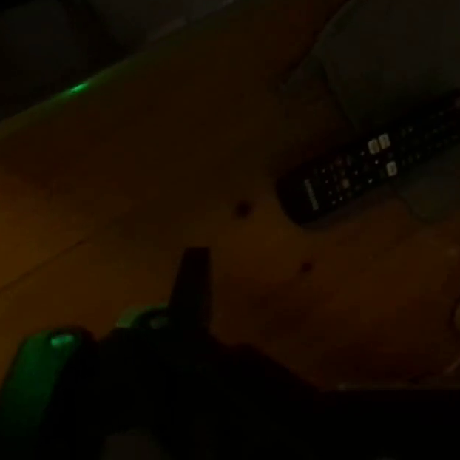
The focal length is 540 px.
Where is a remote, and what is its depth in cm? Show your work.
Location: (372, 157)
Edge pixels: (365, 137), (387, 183)
Size in pixels = √((387 - 365)² + (183 - 137)²) = 51 px
True size ≈ 4.1 cm
Distance from the camera = focal length · true size / size in pixels = 540 · 4.1 / 51 = 43.4 cm
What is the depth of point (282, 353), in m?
0.437
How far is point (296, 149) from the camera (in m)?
0.409
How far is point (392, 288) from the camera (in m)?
0.478
